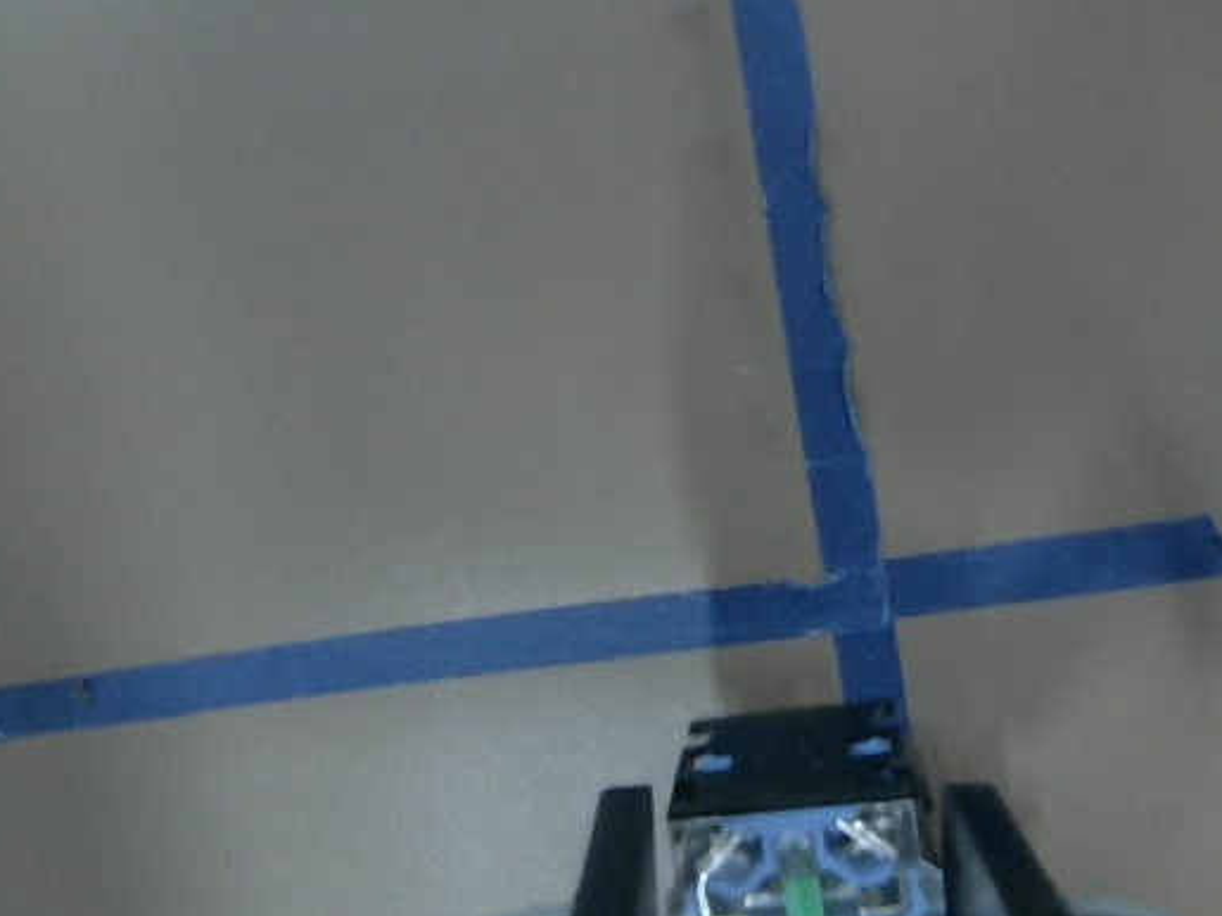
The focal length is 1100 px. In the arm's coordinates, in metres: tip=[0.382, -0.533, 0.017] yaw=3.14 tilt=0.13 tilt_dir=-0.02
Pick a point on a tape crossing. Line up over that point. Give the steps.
Tape crossing: at (848, 594)
Spot straight below the gripper: (796, 851)
Offset right in the picture ≈ 0.008 m
Offset up in the picture ≈ 0.033 m
Picture right, in the arm's axes = (cos(yaw), sin(yaw)) = (cos(3.14), sin(3.14)) = (-1.000, 0.002)
Picture up, in the arm's axes = (-sin(yaw), cos(yaw)) = (-0.002, -1.000)
Move = offset right × picture right + offset up × picture up = 0.008 × (-1.000, 0.002) + 0.033 × (-0.002, -1.000) = (-0.008, -0.033) m
Goal = tip + move = (0.382, -0.533) + (-0.008, -0.033) = (0.374, -0.566) m
Length of the move = √((-0.008)² + (-0.033)²) = 0.034 m
Lined up before moving (within 0.02 m)? 0.034 ≥ 0.02, so no
